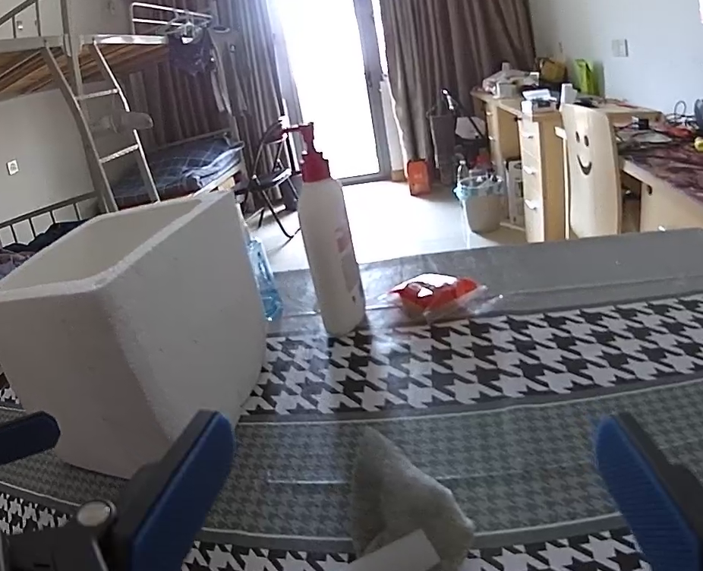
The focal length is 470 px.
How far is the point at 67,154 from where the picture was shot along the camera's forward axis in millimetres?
2825

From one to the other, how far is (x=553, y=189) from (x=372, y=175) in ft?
8.014

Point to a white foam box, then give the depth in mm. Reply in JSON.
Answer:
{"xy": [133, 330], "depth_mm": 245}

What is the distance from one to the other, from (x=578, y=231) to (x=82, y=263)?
1303mm

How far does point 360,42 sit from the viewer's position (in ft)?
11.562

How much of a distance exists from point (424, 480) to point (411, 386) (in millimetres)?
129

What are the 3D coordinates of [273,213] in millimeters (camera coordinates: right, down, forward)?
(-565, -511, 3299)

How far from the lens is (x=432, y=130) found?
3250mm

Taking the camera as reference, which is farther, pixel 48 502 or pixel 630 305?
pixel 630 305

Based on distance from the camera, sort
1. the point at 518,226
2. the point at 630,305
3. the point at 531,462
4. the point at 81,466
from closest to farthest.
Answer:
the point at 531,462 < the point at 81,466 < the point at 630,305 < the point at 518,226

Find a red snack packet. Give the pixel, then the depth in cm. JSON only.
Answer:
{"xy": [436, 292], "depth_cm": 43.7}

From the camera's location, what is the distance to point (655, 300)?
385 mm

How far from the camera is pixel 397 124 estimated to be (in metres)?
3.643

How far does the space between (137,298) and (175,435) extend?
91mm

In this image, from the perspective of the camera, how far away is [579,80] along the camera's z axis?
2.235 meters

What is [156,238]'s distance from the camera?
0.284 m

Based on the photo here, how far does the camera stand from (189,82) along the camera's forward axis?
363.4cm

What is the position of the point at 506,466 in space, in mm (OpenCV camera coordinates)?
(95, 115, 265)

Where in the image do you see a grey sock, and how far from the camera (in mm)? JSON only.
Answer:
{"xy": [406, 512], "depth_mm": 219}

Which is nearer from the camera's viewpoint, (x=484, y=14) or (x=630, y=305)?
(x=630, y=305)
